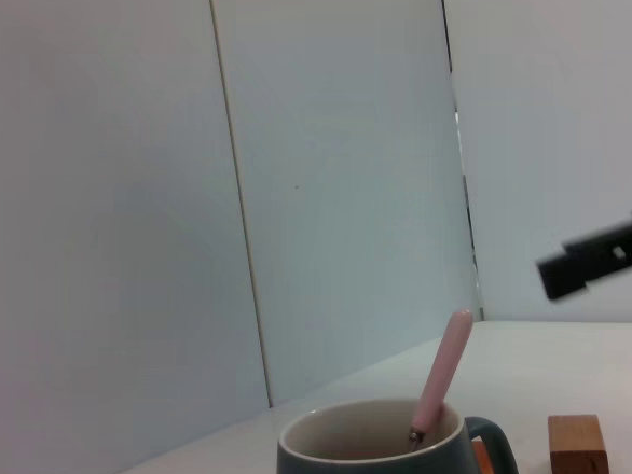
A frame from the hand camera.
Operator: Where in the image do you see the brown block, and how far from the camera (in cm)? Not visible? Then just say "None".
Robot: 577,459, 36.2 centimeters
Operator: From the camera, how far is point 64,95? Reply in plain English.
Robot: That's 48.2 centimeters.
